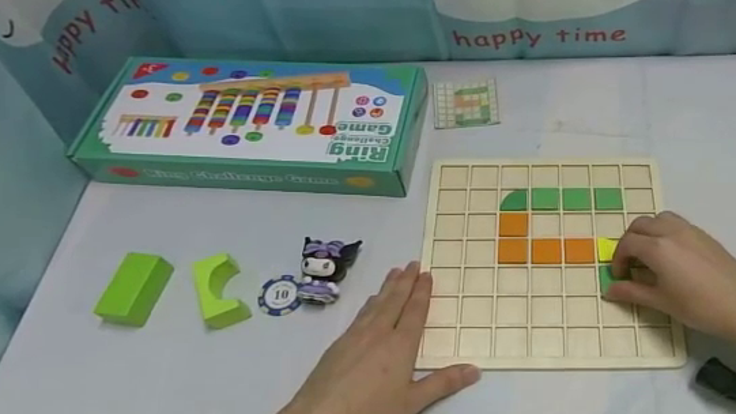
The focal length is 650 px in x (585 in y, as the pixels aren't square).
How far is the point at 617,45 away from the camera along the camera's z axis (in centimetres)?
65.2

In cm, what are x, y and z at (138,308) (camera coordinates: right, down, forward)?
(-18.5, 9.2, 62.2)

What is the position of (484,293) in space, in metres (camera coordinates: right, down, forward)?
(0.100, 0.084, 0.562)

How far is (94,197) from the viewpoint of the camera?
28.38 inches

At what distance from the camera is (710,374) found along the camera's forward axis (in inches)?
17.92

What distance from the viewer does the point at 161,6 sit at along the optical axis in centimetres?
75.7

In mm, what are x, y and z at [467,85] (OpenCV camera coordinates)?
(107, -148, 702)

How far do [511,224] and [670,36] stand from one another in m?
0.29

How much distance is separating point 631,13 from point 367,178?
32.4 centimetres

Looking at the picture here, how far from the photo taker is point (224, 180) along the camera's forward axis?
66.8cm

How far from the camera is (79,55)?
0.82 metres

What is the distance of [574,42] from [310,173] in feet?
1.03

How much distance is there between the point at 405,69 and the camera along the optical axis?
665 mm

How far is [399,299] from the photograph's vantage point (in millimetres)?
552

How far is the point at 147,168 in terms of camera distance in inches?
27.04

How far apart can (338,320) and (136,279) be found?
174mm

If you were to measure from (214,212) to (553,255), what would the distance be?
1.073 feet

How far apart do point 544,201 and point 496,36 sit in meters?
0.21
